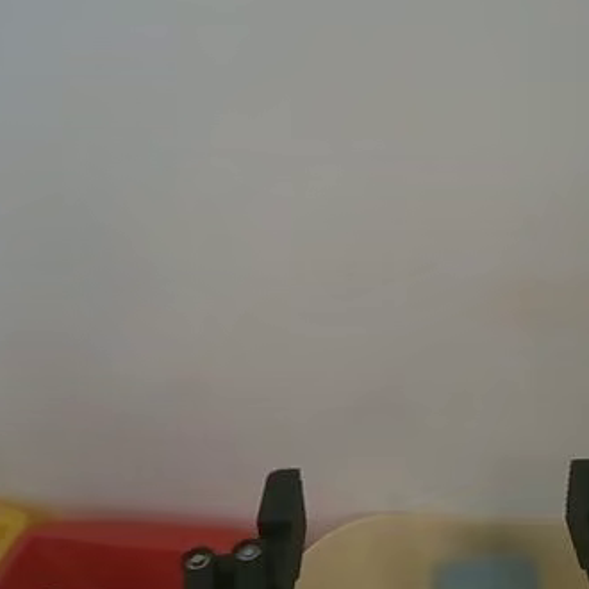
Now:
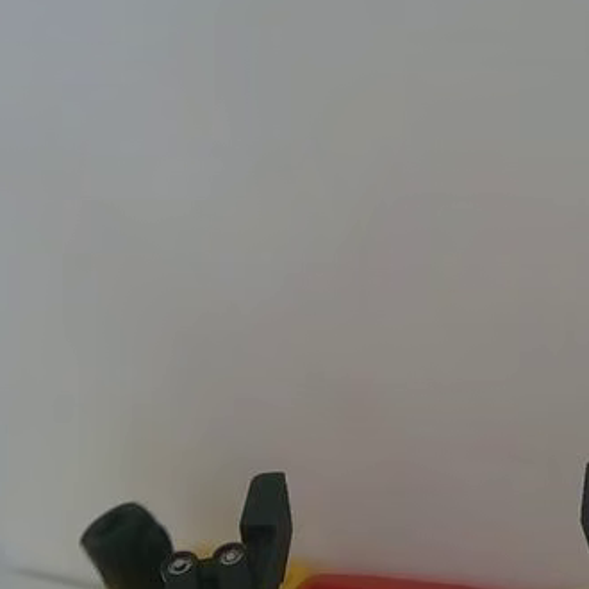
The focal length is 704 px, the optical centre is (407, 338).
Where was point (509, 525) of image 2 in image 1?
[251, 461]
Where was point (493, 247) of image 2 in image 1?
[157, 143]
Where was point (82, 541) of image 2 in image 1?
out of view
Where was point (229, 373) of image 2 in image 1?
out of view
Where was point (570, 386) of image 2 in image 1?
[294, 322]
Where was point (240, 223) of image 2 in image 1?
out of view
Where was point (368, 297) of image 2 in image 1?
[0, 206]
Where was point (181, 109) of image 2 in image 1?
out of view
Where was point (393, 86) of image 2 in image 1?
out of view
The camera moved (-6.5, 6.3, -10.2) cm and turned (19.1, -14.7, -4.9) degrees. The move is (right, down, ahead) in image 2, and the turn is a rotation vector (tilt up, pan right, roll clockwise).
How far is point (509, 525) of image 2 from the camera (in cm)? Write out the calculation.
Match in image 1: (251, 461)
Lens distortion: small
With the camera's turn undone = (251, 461) rotated by (-19.1, 14.7, 4.9) degrees = (406, 714)
Shift in y = 714 - 525 = 189 px
Pixels from centre = 714 - 338 = 376 px
Depth = (focal length * move down - pixels from centre * move ahead) / shift = (704 * 6.3 - 376 * (-10.2)) / 189 = (4435.2 - (-3835.2)) / 189 = 8270.4 / 189 = 43.8 cm
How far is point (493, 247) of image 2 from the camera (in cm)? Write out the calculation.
Match in image 1: (157, 143)
Lens distortion: small
With the camera's turn undone = (157, 143) rotated by (-19.1, 14.7, 4.9) degrees = (360, 376)
Shift in x = 360 - 493 = -133 px
Pixels from centre = 360 - 407 = -47 px
Depth = (focal length * move right - pixels from centre * move ahead) / shift = (704 * (-6.5) - (-47) * (-10.2)) / (-133) = (-4576 - 479.4) / (-133) = -5055.4 / (-133) = 38.0 cm
